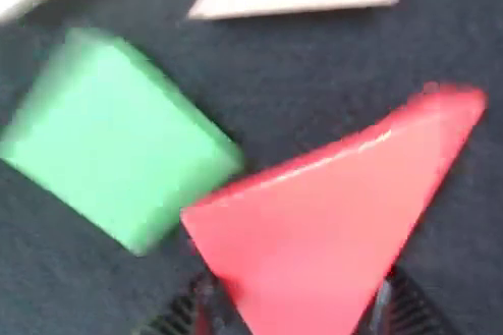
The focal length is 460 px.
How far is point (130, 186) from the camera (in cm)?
10.4
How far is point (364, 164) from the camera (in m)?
0.100
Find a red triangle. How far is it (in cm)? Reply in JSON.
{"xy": [323, 234], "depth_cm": 10.8}
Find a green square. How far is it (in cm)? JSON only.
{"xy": [111, 173], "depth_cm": 10.3}
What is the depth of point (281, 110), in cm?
10.1
